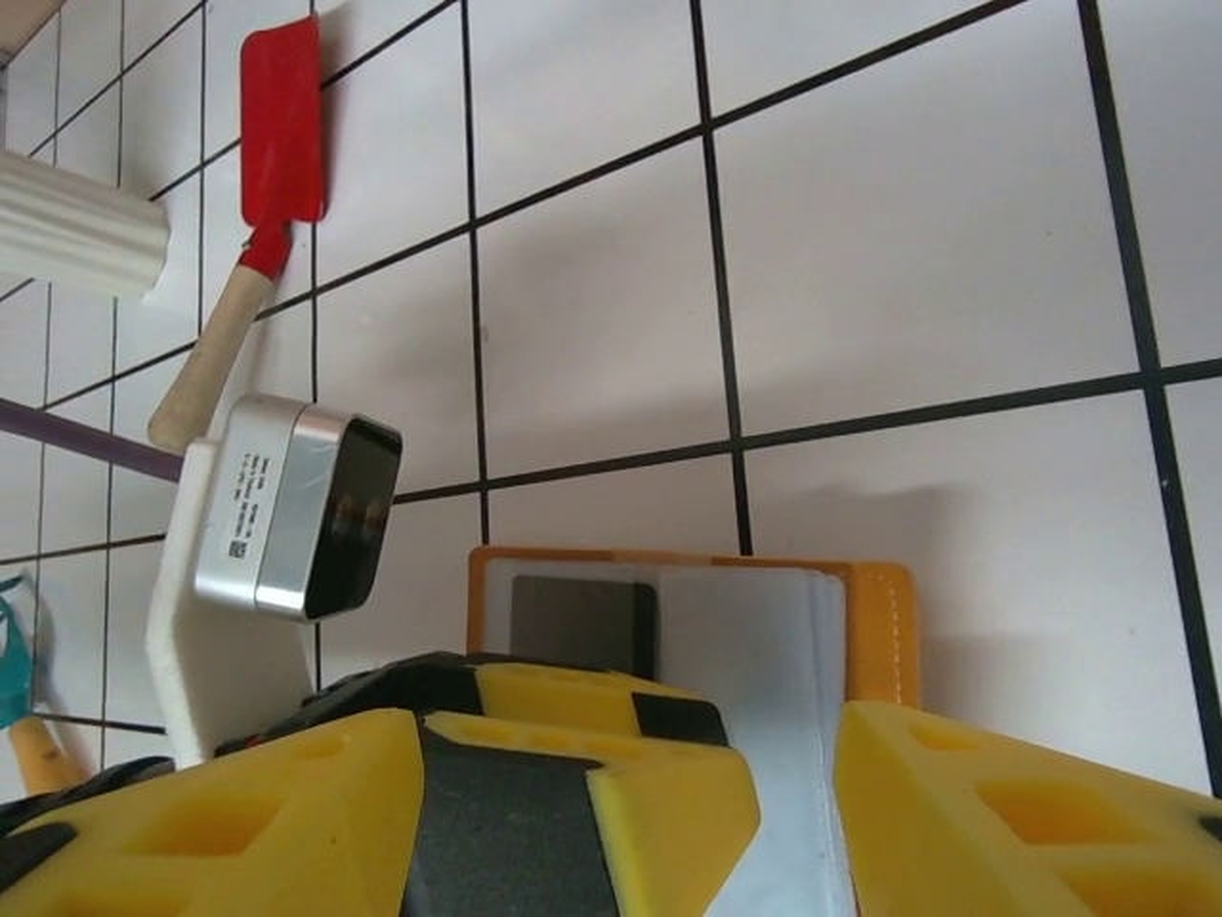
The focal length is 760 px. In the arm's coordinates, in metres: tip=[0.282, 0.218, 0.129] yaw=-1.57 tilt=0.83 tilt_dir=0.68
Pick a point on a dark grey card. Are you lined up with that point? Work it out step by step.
Dark grey card: at (583, 616)
Where the gripper would land, going straight down: (874, 662)
Gap right in the picture: about -0.087 m
Gap up in the picture: about 0.009 m
Picture right, in the arm's axes = (cos(yaw), sin(yaw)) = (cos(-1.57), sin(-1.57)) = (0.001, -1.000)
Picture up, in the arm's axes = (-sin(yaw), cos(yaw)) = (1.000, 0.001)
Move = gap right * picture right + gap up * picture up = -0.087 * (0.001, -1.000) + 0.009 * (1.000, 0.001) = (0.009, 0.087) m
New position = tip + move = (0.282, 0.218) + (0.009, 0.087) = (0.291, 0.305) m
Distance to move = sqrt(0.009^2 + 0.087^2) = 0.087 m
Lined up (within 0.02 m)? 0.087 >= 0.02, so no
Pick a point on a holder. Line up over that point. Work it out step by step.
Holder: at (883, 619)
Where the gripper would land, going straight down: (874, 662)
Gap right in the picture: about 0.002 m
Gap up in the picture: about 0.009 m
Picture right, in the arm's axes = (cos(yaw), sin(yaw)) = (cos(-1.57), sin(-1.57)) = (0.001, -1.000)
Picture up, in the arm's axes = (-sin(yaw), cos(yaw)) = (1.000, 0.001)
Move = gap right * picture right + gap up * picture up = 0.002 * (0.001, -1.000) + 0.009 * (1.000, 0.001) = (0.009, -0.002) m
New position = tip + move = (0.282, 0.218) + (0.009, -0.002) = (0.291, 0.216) m
Distance to move = sqrt(0.009^2 + (-0.002)^2) = 0.009 m
Lined up before the move (within 0.02 m)? 0.009 < 0.02, so yes
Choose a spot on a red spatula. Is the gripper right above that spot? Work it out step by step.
Red spatula: at (277, 134)
Where the gripper would land, going straight down: (874, 662)
Gap right in the picture: about -0.255 m
Gap up in the picture: about 0.226 m
Picture right, in the arm's axes = (cos(yaw), sin(yaw)) = (cos(-1.57), sin(-1.57)) = (0.001, -1.000)
Picture up, in the arm's axes = (-sin(yaw), cos(yaw)) = (1.000, 0.001)
Move = gap right * picture right + gap up * picture up = -0.255 * (0.001, -1.000) + 0.226 * (1.000, 0.001) = (0.226, 0.255) m
New position = tip + move = (0.282, 0.218) + (0.226, 0.255) = (0.508, 0.473) m
Distance to move = sqrt(0.226^2 + 0.255^2) = 0.341 m
Lined up (within 0.02 m)? 0.341 >= 0.02, so no
